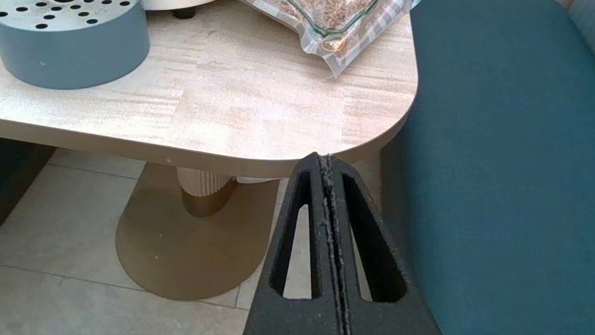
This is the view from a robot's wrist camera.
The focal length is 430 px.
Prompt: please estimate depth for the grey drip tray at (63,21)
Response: 30.6 centimetres

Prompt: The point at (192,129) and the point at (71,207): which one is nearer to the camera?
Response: the point at (192,129)

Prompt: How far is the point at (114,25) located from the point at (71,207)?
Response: 89.2 centimetres

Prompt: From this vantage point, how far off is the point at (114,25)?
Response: 31.5 centimetres

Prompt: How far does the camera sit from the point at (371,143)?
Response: 32.3 centimetres

